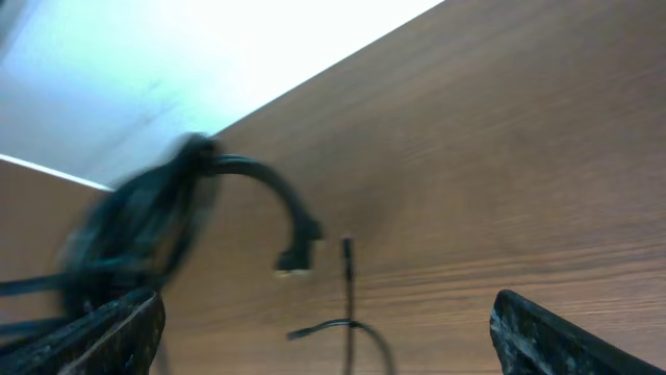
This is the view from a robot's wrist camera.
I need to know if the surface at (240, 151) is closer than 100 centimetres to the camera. Yes
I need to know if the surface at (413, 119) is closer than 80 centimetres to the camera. Yes
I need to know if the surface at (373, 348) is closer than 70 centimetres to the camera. Yes
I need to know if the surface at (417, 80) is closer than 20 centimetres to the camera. No
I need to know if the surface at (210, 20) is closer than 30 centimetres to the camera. No
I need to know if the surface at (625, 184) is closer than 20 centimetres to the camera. No
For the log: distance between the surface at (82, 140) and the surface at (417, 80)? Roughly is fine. 77 centimetres
